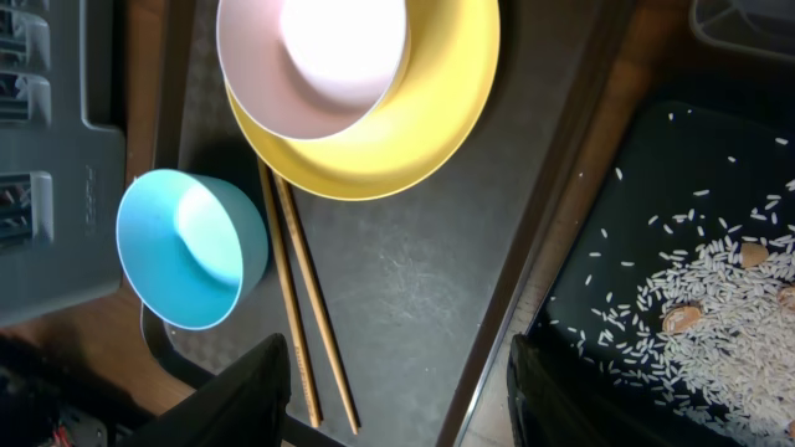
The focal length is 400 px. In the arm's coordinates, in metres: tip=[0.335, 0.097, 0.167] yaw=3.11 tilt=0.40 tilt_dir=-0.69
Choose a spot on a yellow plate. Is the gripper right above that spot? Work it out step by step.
Yellow plate: at (360, 165)
Going straight down, the gripper lands at: (482, 228)
Gap right in the image: about -0.081 m
Gap up in the image: about 0.038 m
Image right, in the arm's axes = (cos(yaw), sin(yaw)) = (cos(3.11), sin(3.11)) = (-1.000, 0.032)
Image up, in the arm's axes = (-sin(yaw), cos(yaw)) = (-0.032, -1.000)
Move = gap right * image right + gap up * image up = -0.081 * (-1.000, 0.032) + 0.038 * (-0.032, -1.000) = (0.080, -0.041) m
Goal = tip + move = (0.335, 0.097) + (0.080, -0.041) = (0.415, 0.056) m
Distance to move = sqrt(0.080^2 + (-0.041)^2) = 0.090 m
Lined up (within 0.02 m)? 0.090 >= 0.02, so no
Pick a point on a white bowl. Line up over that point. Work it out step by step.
White bowl: at (313, 54)
Going straight down, the gripper lands at: (482, 228)
Gap right in the image: about -0.115 m
Gap up in the image: about 0.111 m
Image right, in the arm's axes = (cos(yaw), sin(yaw)) = (cos(3.11), sin(3.11)) = (-1.000, 0.032)
Image up, in the arm's axes = (-sin(yaw), cos(yaw)) = (-0.032, -1.000)
Move = gap right * image right + gap up * image up = -0.115 * (-1.000, 0.032) + 0.111 * (-0.032, -1.000) = (0.111, -0.115) m
Goal = tip + move = (0.335, 0.097) + (0.111, -0.115) = (0.446, -0.018) m
Distance to move = sqrt(0.111^2 + (-0.115)^2) = 0.160 m
Lined up before moving (within 0.02 m)? 0.160 >= 0.02, so no
